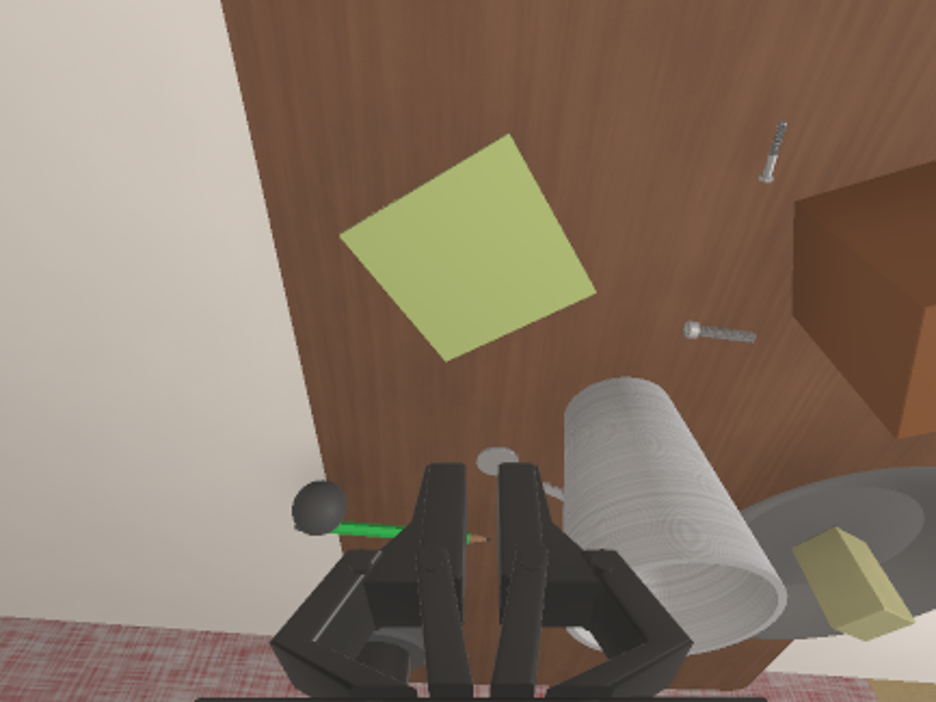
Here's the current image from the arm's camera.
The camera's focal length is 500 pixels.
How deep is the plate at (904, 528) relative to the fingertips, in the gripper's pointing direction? ~101 mm
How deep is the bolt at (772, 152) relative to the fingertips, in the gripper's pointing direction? ~99 mm
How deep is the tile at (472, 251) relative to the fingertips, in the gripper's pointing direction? ~102 mm
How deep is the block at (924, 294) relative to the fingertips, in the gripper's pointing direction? ~35 mm
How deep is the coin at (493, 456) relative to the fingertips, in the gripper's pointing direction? ~104 mm
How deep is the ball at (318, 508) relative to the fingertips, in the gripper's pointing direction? ~83 mm
